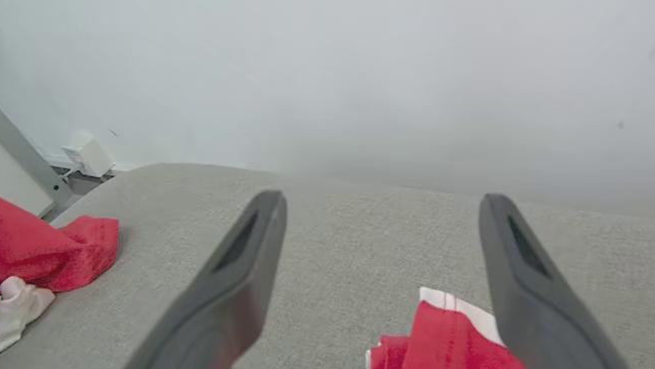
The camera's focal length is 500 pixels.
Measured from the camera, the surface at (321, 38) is 25 in away.
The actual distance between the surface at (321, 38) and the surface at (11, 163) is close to 32 in.
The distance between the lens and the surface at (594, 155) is 21 in.
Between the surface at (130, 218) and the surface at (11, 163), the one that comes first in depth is the surface at (130, 218).
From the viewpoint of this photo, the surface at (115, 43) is 36 in away.
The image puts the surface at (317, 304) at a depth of 12 in.
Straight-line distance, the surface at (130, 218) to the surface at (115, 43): 21 in.
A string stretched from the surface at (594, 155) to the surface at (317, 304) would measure 15 in.
